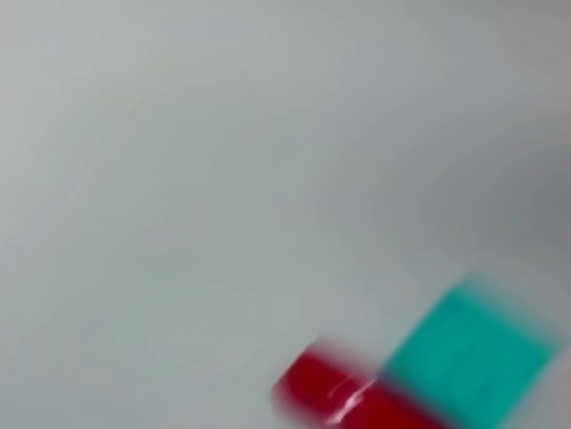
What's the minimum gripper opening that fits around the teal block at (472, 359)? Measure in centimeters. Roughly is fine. ~3 cm
